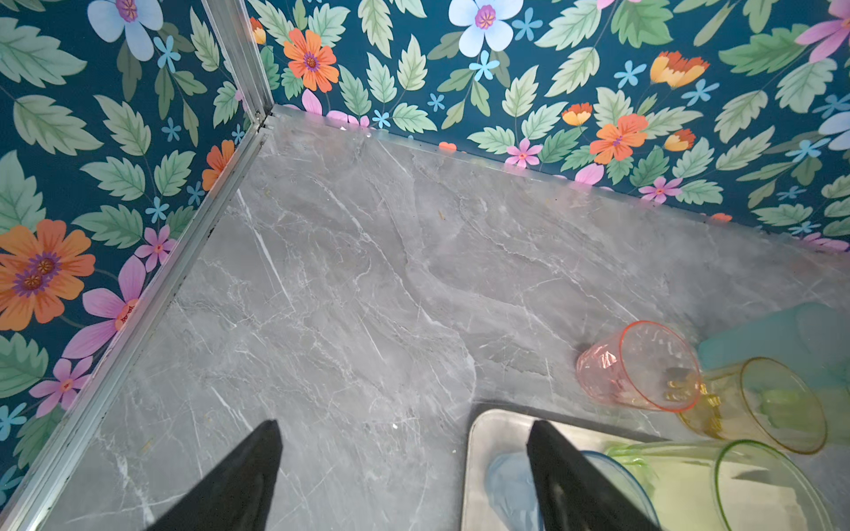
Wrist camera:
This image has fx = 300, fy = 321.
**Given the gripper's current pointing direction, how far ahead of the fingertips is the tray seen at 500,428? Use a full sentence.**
To be level with the tray seen at 500,428, the gripper must still advance 17 cm.

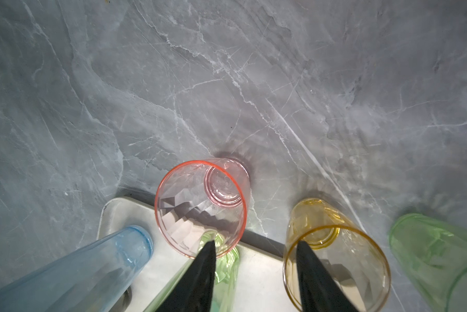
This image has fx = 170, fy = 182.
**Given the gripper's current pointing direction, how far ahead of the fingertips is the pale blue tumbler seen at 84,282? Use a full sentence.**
To be level with the pale blue tumbler seen at 84,282, the gripper must still advance 4 cm.

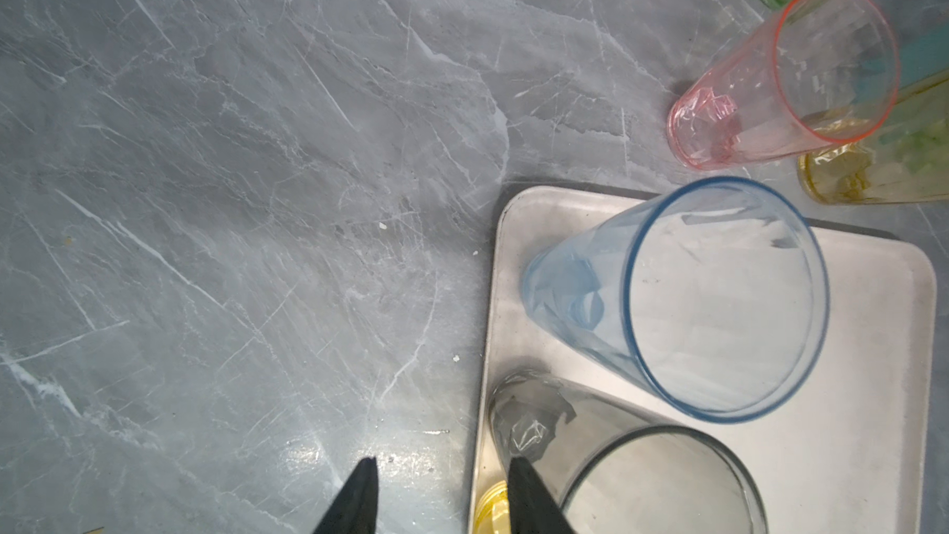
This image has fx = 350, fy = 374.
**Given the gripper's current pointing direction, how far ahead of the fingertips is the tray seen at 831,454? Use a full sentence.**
To be level with the tray seen at 831,454, the gripper must still advance 14 cm.

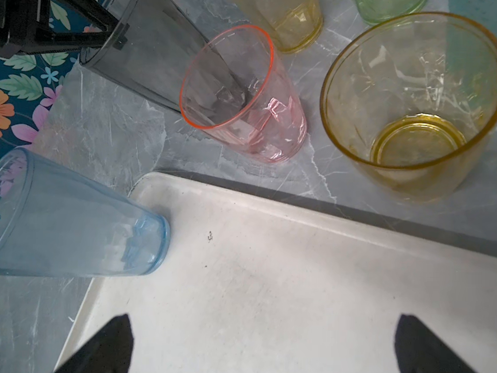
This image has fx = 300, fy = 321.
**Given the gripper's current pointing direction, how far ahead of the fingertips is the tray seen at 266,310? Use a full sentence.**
To be level with the tray seen at 266,310, the gripper must still advance 9 cm.

